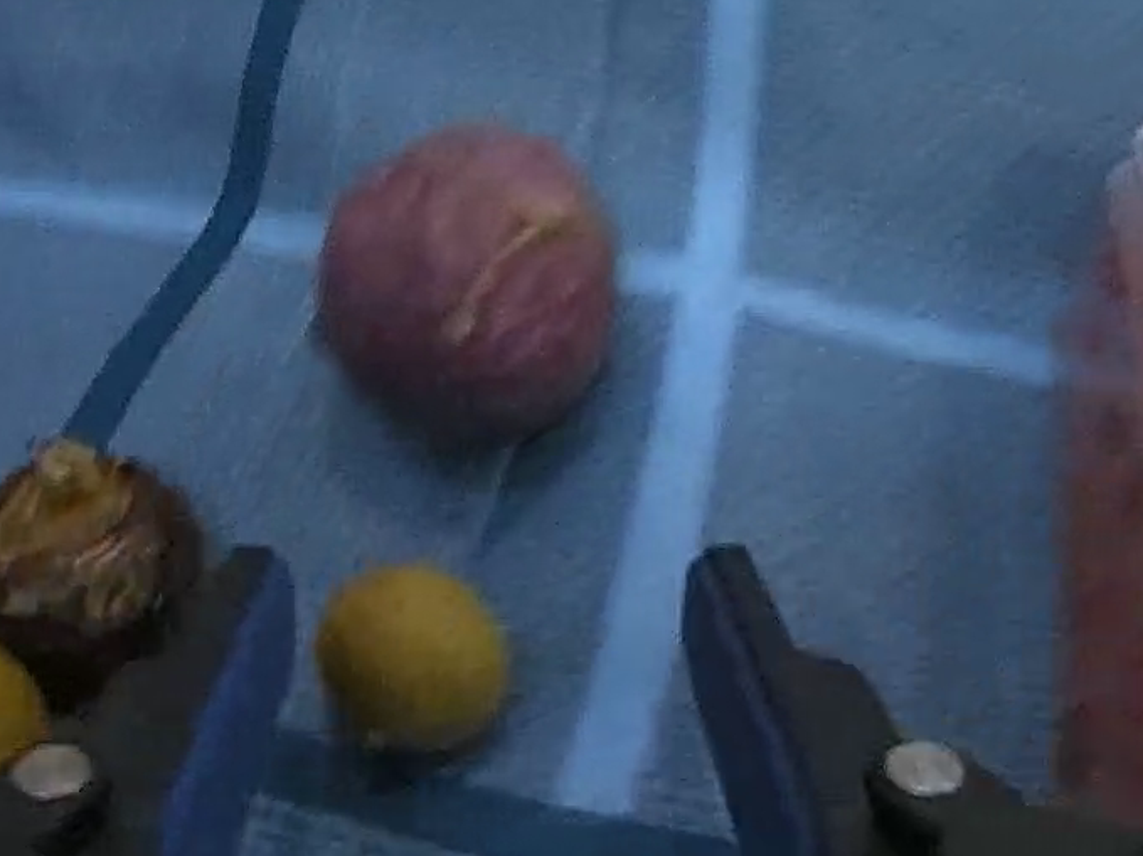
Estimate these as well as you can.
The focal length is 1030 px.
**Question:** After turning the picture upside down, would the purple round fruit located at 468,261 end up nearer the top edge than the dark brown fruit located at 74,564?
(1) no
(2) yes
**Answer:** 1

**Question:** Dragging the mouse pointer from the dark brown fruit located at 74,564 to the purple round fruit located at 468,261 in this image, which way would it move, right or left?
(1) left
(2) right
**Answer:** 2

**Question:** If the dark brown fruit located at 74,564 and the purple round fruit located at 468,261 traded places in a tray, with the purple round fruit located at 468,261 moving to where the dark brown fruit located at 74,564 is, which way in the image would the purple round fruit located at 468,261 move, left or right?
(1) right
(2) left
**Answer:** 2

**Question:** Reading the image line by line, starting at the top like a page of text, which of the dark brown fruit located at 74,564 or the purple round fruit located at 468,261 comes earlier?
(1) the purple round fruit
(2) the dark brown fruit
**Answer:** 1

